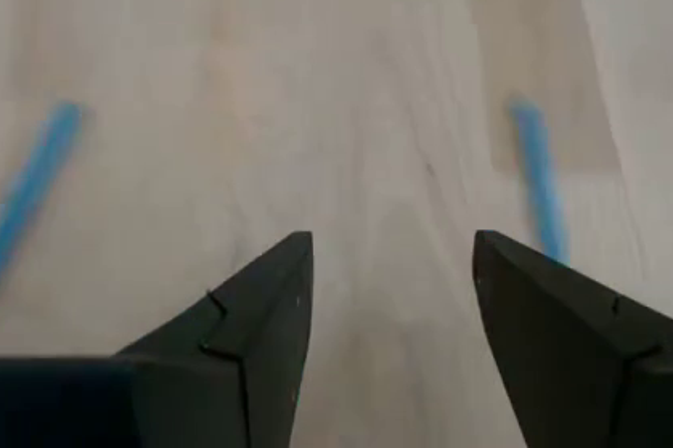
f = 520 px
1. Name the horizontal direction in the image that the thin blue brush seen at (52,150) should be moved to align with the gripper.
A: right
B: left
A
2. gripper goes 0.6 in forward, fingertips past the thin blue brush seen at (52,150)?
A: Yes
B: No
B
